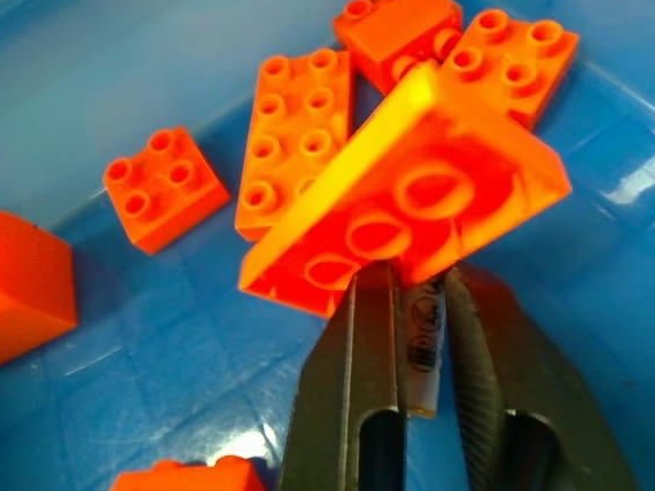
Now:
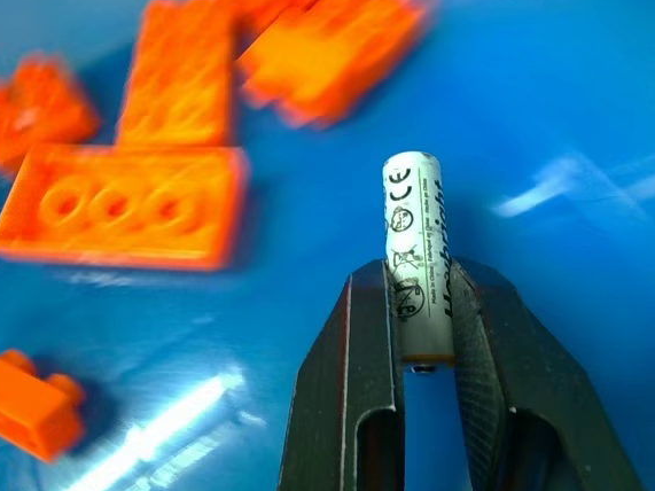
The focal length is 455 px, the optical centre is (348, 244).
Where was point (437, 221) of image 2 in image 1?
moved
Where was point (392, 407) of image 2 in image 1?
on the gripper
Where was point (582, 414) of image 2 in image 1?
on the gripper
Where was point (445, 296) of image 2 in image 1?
moved
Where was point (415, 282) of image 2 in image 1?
moved
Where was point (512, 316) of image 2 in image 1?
on the gripper
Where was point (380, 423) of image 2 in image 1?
on the gripper
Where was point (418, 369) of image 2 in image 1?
on the gripper
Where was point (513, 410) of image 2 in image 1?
on the gripper
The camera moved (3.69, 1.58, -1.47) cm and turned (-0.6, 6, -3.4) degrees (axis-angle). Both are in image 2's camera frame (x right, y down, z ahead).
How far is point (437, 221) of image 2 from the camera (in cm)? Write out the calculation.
In image 1: it moved, so can't triangulate
Estimated depth: about 10.0 cm
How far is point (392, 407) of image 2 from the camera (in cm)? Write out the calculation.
In image 1: it moves with the camera, so can't triangulate
Estimated depth: about 5.9 cm
